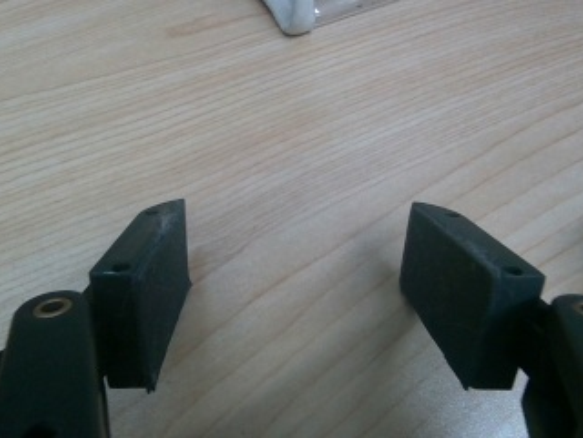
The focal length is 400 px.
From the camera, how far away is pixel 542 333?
0.066 meters

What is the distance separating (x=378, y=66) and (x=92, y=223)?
0.369 ft

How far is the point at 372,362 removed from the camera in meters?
0.100

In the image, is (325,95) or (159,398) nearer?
(159,398)

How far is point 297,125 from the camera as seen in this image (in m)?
0.133

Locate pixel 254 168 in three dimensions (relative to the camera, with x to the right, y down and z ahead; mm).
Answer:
(-12, -16, 124)

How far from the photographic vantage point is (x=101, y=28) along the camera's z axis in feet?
0.489

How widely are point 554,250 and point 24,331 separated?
0.130m

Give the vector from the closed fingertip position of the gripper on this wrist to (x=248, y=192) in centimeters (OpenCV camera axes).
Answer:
(-1.4, -1.6, 0.6)

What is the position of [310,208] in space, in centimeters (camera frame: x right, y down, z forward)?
(0.5, -0.3, 11.9)

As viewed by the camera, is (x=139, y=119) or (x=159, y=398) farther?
(x=139, y=119)

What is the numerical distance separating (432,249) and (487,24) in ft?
0.407

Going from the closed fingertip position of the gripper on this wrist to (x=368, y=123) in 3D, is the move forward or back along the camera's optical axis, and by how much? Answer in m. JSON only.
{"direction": "forward", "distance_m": 0.021}

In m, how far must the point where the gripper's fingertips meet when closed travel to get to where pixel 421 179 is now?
0.046

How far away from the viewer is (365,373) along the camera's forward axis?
99 millimetres

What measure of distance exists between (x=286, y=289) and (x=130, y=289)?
0.169ft

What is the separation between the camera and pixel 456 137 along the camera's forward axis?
0.135 metres

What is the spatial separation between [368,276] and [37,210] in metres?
0.099

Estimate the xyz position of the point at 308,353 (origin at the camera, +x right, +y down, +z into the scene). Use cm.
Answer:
(0.4, 3.4, 10.0)

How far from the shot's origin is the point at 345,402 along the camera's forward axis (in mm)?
95

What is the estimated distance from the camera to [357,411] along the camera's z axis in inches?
3.72

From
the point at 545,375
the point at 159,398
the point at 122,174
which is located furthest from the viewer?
the point at 122,174

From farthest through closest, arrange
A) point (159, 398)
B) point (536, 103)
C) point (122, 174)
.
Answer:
point (536, 103), point (122, 174), point (159, 398)

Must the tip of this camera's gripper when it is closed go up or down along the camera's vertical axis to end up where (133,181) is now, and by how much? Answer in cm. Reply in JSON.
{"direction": "up", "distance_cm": 1.9}

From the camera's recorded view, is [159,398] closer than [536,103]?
Yes

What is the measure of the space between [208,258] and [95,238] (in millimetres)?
33

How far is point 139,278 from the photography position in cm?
6.3
